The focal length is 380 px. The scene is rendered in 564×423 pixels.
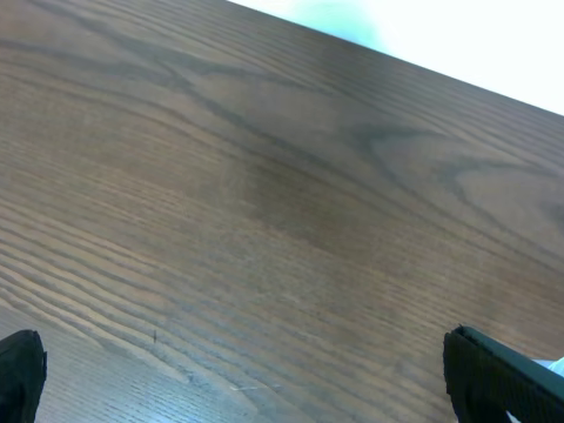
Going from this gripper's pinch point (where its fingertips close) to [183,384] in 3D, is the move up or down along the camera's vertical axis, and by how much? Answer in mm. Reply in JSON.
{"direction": "down", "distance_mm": 105}

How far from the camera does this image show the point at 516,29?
1.350ft

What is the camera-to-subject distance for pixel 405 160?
0.37m

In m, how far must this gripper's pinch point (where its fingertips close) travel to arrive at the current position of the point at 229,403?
0.24

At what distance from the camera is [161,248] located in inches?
12.87

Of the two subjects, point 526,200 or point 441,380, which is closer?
point 441,380

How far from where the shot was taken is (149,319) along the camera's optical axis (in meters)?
0.31

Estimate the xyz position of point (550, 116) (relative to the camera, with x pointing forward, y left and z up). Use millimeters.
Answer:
(391, -266, 94)

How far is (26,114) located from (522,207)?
0.47 metres

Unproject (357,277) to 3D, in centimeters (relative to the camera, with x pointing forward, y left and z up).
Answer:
(33.4, -6.5, -5.7)

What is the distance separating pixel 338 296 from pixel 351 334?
3.2 centimetres

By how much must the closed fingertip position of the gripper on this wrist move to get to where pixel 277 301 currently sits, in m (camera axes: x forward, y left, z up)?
(0.229, -0.003, -0.042)

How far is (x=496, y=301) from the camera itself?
33.9cm

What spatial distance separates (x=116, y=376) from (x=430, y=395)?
10.00 inches

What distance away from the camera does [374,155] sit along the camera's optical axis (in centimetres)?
36.6

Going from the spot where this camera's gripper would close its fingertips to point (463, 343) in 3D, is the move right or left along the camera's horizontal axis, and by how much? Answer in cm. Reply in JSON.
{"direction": "right", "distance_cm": 4.5}

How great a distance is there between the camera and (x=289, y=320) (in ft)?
1.05

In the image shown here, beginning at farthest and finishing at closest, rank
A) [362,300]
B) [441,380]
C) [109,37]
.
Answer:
1. [109,37]
2. [362,300]
3. [441,380]

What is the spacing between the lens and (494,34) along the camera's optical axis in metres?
0.41

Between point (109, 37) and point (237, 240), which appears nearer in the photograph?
point (237, 240)

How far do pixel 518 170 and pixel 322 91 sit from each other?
202mm

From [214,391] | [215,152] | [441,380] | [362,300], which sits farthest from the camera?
[215,152]

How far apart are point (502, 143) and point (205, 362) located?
0.34 meters

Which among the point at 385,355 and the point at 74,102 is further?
the point at 74,102

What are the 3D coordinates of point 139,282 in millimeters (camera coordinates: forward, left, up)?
(318, 122, -61)

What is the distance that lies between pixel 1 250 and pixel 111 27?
242 mm

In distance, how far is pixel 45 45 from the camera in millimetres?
370
